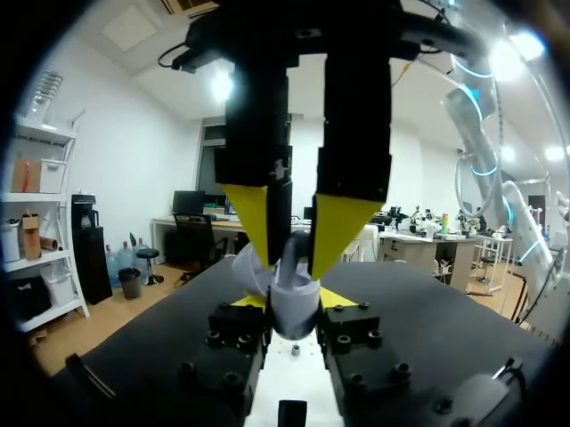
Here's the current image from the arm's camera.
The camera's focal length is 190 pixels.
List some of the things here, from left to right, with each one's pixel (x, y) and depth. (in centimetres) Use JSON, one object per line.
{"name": "black stool", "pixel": [148, 253], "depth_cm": 158.7}
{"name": "black computer monitor", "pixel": [184, 202], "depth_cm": 241.8}
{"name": "black office chair", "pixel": [195, 232], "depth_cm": 168.0}
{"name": "black computer monitor", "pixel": [211, 200], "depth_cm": 299.4}
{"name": "white lab bench", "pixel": [420, 253], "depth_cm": 131.1}

